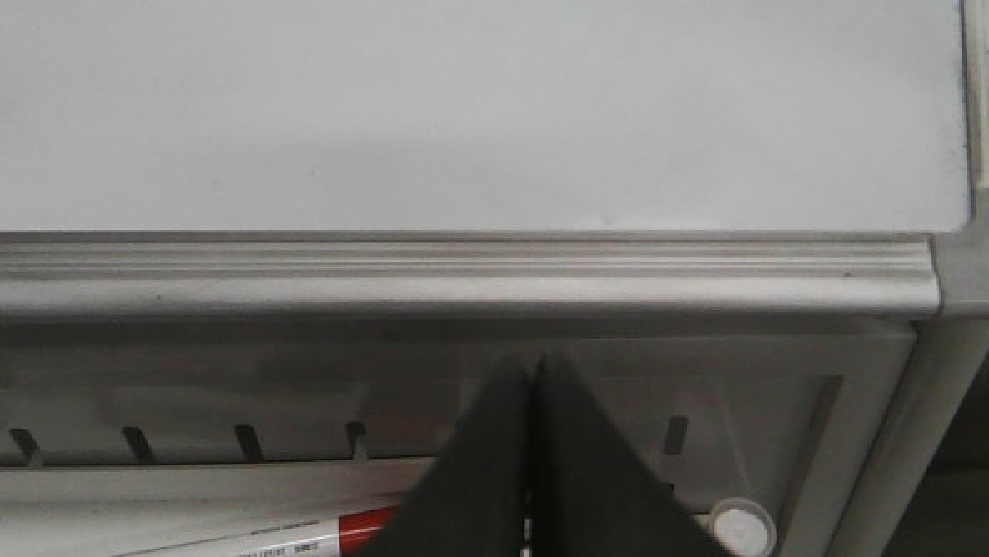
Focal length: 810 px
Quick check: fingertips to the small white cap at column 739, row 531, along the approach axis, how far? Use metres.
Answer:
0.078 metres
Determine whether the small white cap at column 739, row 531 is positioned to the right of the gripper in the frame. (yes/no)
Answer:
Yes
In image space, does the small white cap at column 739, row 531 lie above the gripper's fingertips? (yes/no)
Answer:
No
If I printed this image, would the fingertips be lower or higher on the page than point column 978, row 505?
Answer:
Higher
